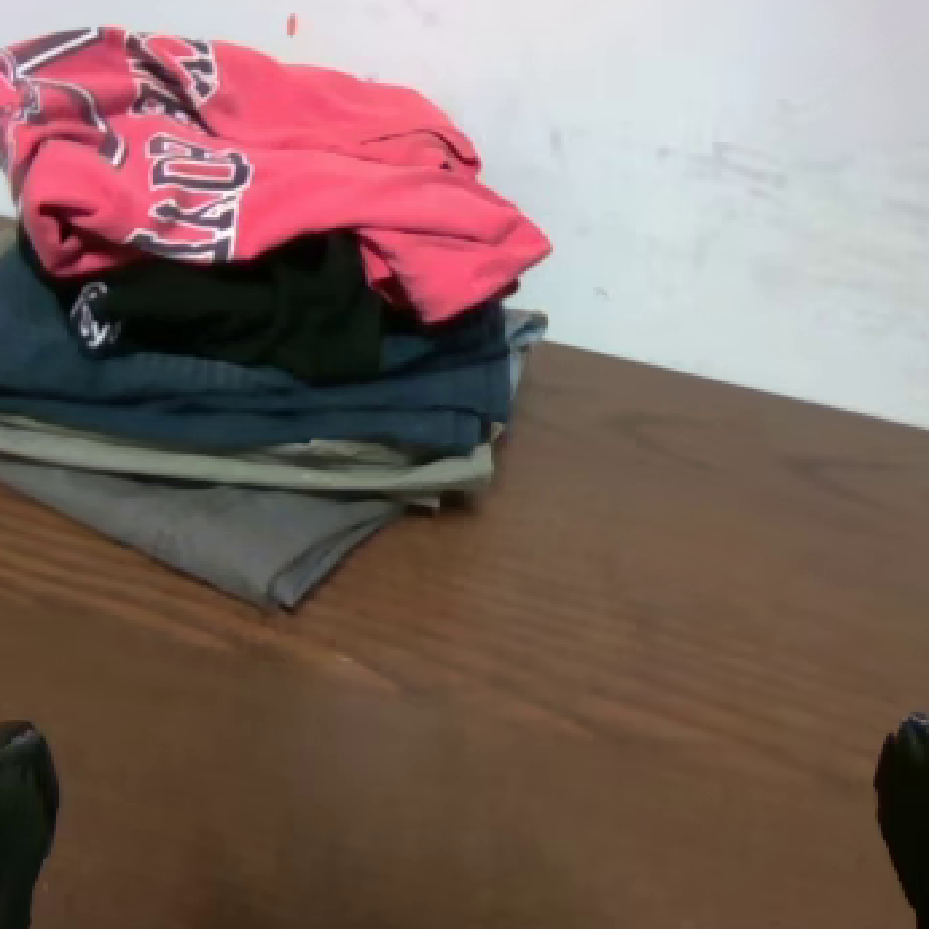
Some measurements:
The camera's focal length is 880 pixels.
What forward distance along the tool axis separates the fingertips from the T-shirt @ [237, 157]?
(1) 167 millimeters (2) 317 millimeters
(2)
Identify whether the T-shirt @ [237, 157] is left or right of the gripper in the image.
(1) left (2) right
(1)
